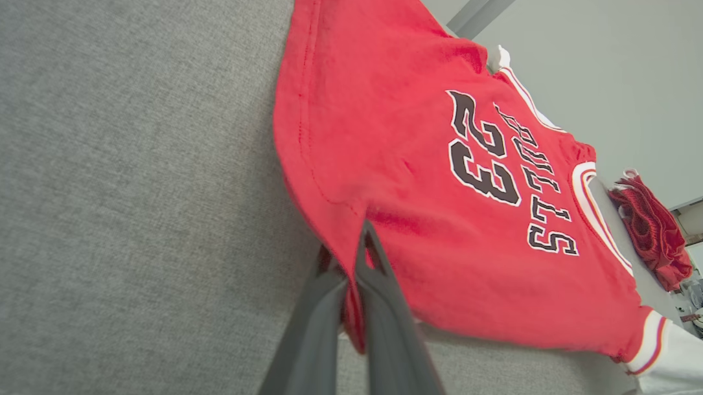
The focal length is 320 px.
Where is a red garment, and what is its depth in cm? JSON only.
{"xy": [652, 226], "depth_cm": 44.1}
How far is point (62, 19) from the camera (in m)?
0.122
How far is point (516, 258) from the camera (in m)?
0.229
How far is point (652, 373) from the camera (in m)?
0.261
